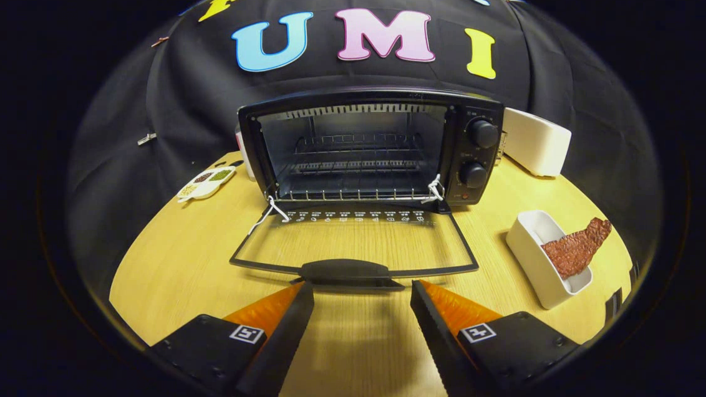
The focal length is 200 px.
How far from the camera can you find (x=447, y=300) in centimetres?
10.2

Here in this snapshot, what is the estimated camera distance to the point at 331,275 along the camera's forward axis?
0.174 m

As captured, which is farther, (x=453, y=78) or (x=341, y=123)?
(x=453, y=78)

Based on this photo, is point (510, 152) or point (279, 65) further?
point (279, 65)

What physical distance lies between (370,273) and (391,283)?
2.9 cm

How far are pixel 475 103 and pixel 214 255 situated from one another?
42.8 cm

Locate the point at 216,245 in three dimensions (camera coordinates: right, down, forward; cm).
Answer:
(-21.8, 8.3, 26.5)

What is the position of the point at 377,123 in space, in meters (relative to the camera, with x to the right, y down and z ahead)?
(0.049, -0.183, 0.402)

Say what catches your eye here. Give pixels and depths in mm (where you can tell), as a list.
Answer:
- toaster oven door (357, 242): 258 mm
- black toaster oven (371, 148): 406 mm
- food (576, 245)
- wooden desk (169, 270)
- white tray (533, 258)

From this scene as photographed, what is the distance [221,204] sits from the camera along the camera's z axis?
0.361 metres

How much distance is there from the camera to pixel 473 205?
0.299m

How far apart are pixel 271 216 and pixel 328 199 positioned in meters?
0.108

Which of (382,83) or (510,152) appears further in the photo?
(382,83)

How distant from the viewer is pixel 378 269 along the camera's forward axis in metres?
0.174

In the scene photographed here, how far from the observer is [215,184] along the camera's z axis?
0.413 m

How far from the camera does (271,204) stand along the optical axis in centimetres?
25.4

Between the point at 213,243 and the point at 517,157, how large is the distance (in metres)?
0.729

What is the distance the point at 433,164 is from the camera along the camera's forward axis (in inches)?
10.80
